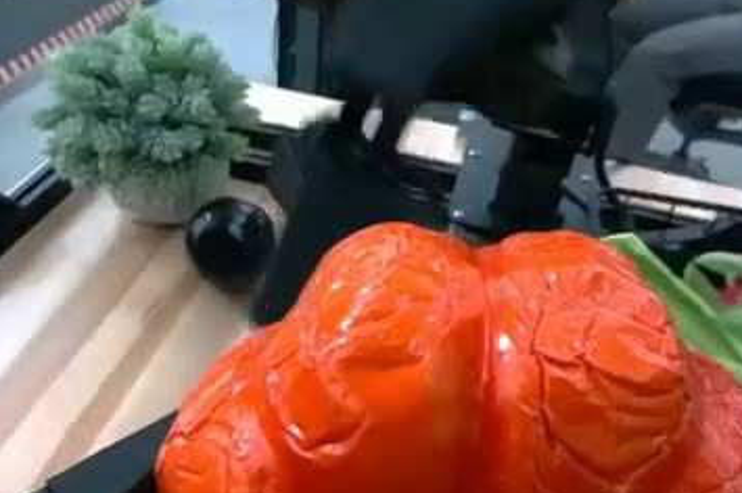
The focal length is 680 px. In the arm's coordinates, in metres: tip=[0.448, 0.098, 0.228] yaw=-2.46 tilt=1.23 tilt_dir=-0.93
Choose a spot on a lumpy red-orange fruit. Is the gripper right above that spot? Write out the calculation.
Lumpy red-orange fruit: at (485, 439)
Spot straight below the gripper: (465, 436)
Offset right in the image ≈ -0.006 m, ignoring height (the point only appears right of the landing spot because of the viewpoint)
Offset up in the image ≈ -0.028 m
Image right, in the arm's axes = (cos(yaw), sin(yaw)) = (cos(-2.46), sin(-2.46)) = (-0.777, -0.630)
Image up, in the arm's axes = (-sin(yaw), cos(yaw)) = (0.630, -0.777)
Move = offset right × image right + offset up × image up = -0.006 × (-0.777, -0.630) + (-0.028) × (0.630, -0.777) = (-0.013, 0.026) m
Target = tip + move = (0.448, 0.098) + (-0.013, 0.026) = (0.435, 0.124) m
Distance to move = √((-0.013)² + 0.026²) = 0.029 m
Lined up (within 0.02 m)? 0.029 ≥ 0.02, so no
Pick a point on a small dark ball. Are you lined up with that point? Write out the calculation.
Small dark ball: at (233, 241)
Spot straight below the gripper: (465, 436)
Offset right in the image ≈ -0.104 m
Offset up in the image ≈ 0.307 m
Image right, in the arm's axes = (cos(yaw), sin(yaw)) = (cos(-2.46), sin(-2.46)) = (-0.777, -0.630)
Image up, in the arm's axes = (-sin(yaw), cos(yaw)) = (0.630, -0.777)
Move = offset right × image right + offset up × image up = -0.104 × (-0.777, -0.630) + 0.307 × (0.630, -0.777) = (0.274, -0.173) m
Target = tip + move = (0.448, 0.098) + (0.274, -0.173) = (0.722, -0.075) m
Distance to move = √(0.274² + (-0.173)²) = 0.324 m
Lined up (within 0.02 m)? 0.324 ≥ 0.02, so no
